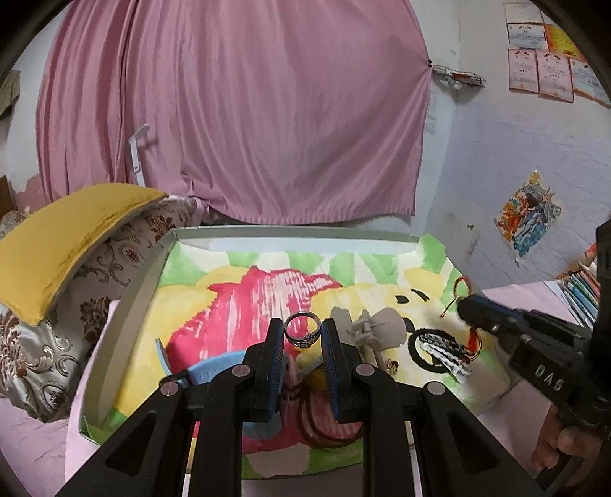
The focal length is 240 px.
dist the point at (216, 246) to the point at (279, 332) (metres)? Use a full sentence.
The Euclidean distance from the point at (216, 246) to the point at (279, 332) measures 0.203 metres.
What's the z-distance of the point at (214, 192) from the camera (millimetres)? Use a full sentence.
The camera sees the point at (214, 192) at a depth of 1150 millimetres.
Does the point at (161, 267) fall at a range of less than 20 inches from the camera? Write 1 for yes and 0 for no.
1
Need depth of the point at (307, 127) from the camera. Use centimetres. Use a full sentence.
From where the picture was taken, the point at (307, 127) is about 99.4 centimetres away.
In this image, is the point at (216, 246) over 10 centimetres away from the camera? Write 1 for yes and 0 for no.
1
